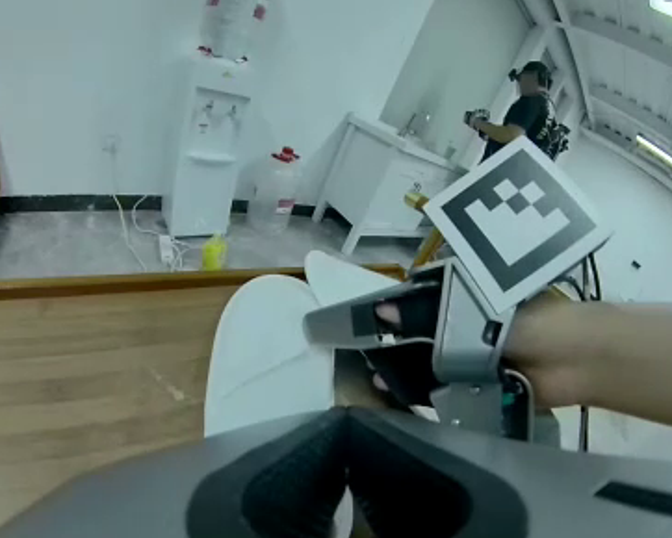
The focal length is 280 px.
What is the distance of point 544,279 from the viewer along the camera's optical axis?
97mm

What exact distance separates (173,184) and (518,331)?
4.569 feet

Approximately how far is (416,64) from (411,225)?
121.4 centimetres

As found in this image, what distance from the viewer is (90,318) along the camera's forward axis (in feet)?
0.63

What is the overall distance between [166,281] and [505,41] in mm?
3325

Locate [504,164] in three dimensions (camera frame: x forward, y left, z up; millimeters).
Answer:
(116, -79, 50)

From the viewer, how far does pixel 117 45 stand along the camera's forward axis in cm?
81.5

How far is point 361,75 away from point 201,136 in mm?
1056

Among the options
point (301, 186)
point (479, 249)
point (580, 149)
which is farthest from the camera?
point (580, 149)

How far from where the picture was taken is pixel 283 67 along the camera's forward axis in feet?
4.17

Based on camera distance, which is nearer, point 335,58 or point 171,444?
point 171,444

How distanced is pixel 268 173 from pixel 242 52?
63.0cm

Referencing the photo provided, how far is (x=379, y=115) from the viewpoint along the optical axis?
1.80 meters

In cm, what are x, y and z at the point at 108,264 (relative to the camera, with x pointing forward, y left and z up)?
(100.4, 96.9, 2.0)

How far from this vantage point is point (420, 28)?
153.9 centimetres

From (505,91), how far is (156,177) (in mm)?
3277

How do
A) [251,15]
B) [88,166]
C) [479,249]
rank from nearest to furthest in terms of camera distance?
[479,249]
[251,15]
[88,166]

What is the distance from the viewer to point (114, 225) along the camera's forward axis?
1.19 meters

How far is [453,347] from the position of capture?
0.371ft

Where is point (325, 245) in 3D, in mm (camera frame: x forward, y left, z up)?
(1830, 68, 153)

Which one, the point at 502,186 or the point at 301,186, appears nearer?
the point at 502,186

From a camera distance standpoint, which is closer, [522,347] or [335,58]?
[522,347]

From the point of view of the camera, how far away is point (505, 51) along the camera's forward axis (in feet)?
6.79
